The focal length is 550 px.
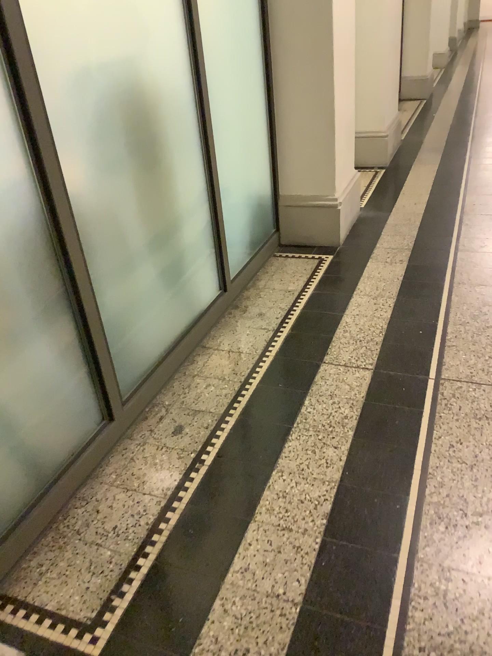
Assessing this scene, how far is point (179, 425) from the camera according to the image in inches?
75.9

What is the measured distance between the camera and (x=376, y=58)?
4.30 meters

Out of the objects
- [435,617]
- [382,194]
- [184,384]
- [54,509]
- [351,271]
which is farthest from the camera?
[382,194]

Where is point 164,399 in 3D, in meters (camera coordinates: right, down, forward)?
(-0.31, 0.30, 2.07)

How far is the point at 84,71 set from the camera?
1.57 metres

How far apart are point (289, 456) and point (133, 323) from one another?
0.72 metres

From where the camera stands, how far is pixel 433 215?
3514 millimetres

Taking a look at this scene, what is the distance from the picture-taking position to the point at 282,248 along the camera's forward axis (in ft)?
10.7

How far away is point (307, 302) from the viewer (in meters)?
2.64

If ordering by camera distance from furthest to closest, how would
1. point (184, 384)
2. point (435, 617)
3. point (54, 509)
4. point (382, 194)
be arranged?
point (382, 194)
point (184, 384)
point (54, 509)
point (435, 617)

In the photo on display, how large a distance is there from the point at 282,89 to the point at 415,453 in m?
2.10

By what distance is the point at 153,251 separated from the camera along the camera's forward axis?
2.02m

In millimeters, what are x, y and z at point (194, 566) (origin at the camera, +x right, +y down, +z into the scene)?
(-130, 638, 1417)

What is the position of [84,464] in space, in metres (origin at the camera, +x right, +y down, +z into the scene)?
(-0.50, 0.45, 1.71)

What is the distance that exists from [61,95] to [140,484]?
45.3 inches

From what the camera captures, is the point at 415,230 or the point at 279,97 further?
the point at 415,230

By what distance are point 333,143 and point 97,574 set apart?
244cm

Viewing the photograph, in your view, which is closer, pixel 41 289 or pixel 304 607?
pixel 304 607

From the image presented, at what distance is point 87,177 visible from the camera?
5.34 feet

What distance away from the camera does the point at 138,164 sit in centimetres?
188

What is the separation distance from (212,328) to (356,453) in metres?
1.00

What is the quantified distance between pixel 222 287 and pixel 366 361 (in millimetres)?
862

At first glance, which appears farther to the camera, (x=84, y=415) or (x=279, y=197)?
(x=279, y=197)
